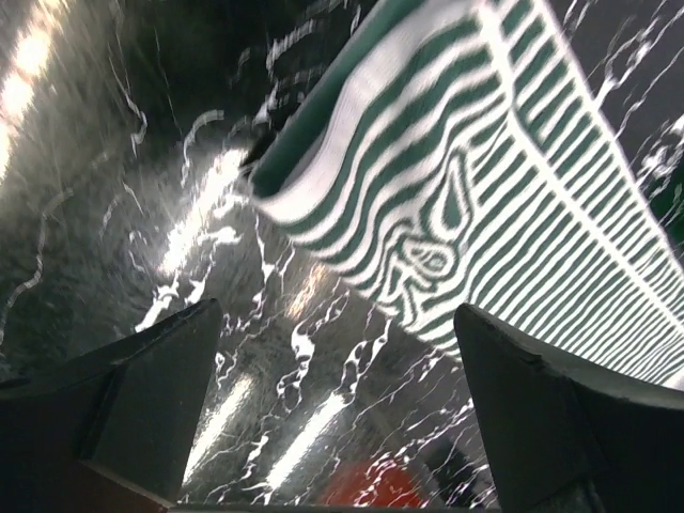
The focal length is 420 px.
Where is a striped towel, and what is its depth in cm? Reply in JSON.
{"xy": [450, 170], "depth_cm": 25.1}
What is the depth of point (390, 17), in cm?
19.6
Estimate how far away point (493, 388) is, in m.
0.113
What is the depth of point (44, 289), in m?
0.205
